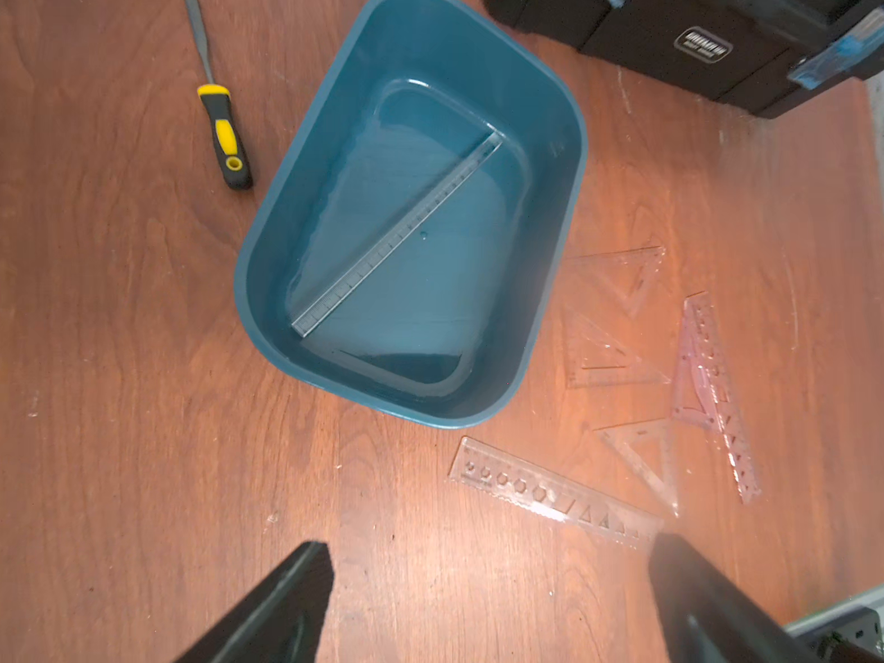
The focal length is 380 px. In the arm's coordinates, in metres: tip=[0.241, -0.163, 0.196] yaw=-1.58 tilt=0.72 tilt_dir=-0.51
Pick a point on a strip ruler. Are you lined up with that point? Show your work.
Strip ruler: pixel (343, 287)
Spot straight below the gripper: (391, 448)
Error right in the image ≈ -0.037 m
Error up in the image ≈ 0.104 m
Image right, in the arm's axes = (cos(yaw), sin(yaw)) = (cos(-1.58), sin(-1.58)) = (-0.009, -1.000)
Image up, in the arm's axes = (-sin(yaw), cos(yaw)) = (1.000, -0.009)
Move = error right × image right + error up × image up = -0.037 × (-0.009, -1.000) + 0.104 × (1.000, -0.009) = (0.104, 0.036) m
Goal = tip + move = (0.241, -0.163) + (0.104, 0.036) = (0.345, -0.127) m
Length of the move = √(0.104² + 0.036²) = 0.110 m
Lined up (within 0.02 m)? 0.110 ≥ 0.02, so no
